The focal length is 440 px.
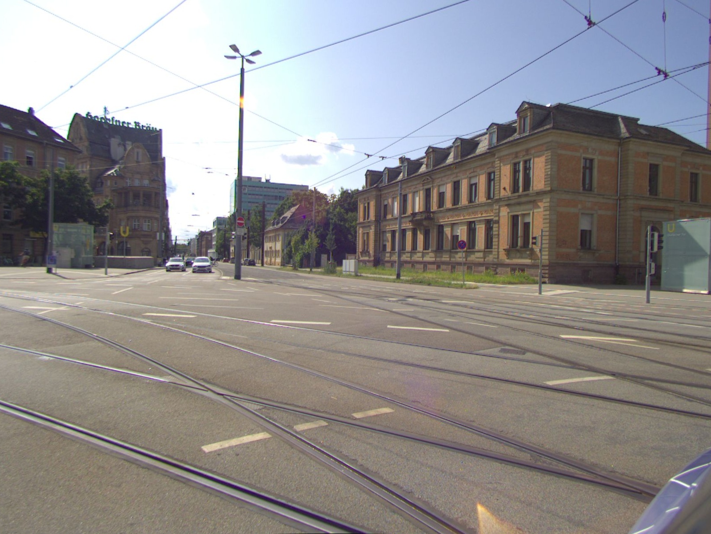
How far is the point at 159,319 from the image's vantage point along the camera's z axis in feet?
32.7

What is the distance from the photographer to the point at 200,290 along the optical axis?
17.9 meters

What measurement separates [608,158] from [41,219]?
56.2 metres

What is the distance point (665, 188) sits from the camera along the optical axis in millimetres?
36135

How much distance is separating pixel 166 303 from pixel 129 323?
13.5 feet

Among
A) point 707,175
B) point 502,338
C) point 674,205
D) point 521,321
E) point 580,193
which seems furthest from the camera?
point 707,175

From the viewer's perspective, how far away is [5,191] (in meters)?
47.6

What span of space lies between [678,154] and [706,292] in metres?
16.0

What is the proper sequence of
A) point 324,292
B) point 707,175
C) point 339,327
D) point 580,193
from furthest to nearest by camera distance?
point 707,175, point 580,193, point 324,292, point 339,327

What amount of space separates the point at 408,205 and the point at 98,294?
41.6 metres

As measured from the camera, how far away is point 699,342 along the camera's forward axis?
904 centimetres

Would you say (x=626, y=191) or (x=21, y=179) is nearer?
(x=626, y=191)

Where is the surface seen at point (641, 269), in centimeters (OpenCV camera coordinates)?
(2188, 16, 3512)

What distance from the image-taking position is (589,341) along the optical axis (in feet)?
28.9

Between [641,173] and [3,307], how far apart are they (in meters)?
40.1

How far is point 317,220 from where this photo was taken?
72.9m

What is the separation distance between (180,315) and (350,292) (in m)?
10.1

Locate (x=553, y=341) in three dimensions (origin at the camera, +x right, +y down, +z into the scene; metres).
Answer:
(3.69, 1.35, 8.49)

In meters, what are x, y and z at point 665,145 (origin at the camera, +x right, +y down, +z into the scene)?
(24.18, -9.18, 35.88)

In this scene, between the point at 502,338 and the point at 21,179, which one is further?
the point at 21,179

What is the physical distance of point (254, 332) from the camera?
339 inches

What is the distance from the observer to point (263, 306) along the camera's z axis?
12842 millimetres

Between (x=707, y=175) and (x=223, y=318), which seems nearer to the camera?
(x=223, y=318)
